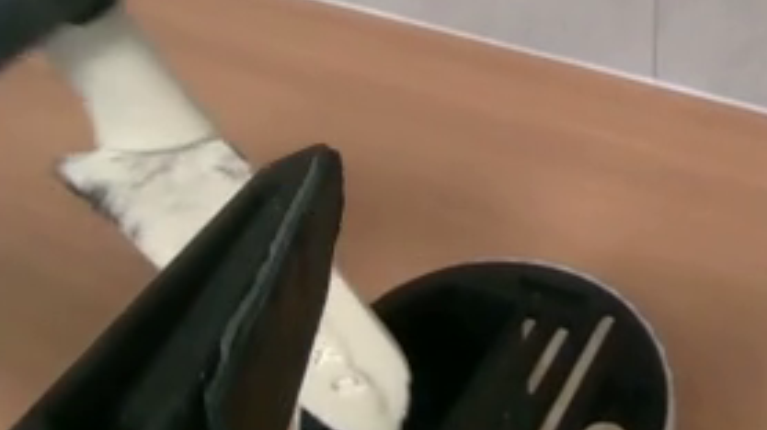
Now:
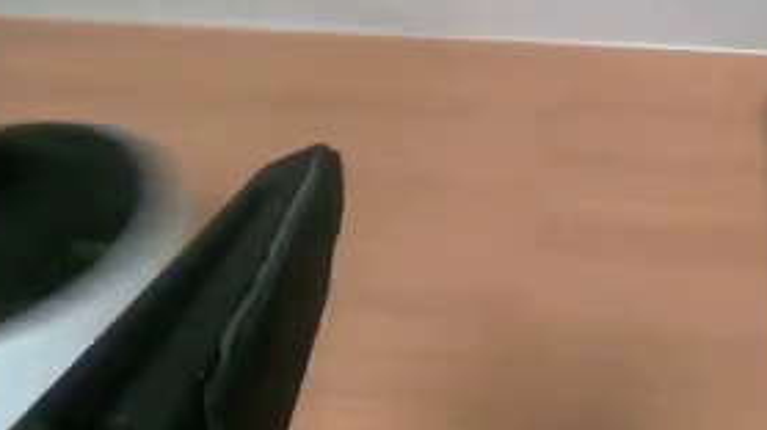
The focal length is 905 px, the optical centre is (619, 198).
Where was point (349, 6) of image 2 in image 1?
out of view
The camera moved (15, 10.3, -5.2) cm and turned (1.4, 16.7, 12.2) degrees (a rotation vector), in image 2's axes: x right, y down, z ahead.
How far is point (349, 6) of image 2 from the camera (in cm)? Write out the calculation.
Match in image 1: out of view, so can't triangulate
Depth ≈ 76.8 cm
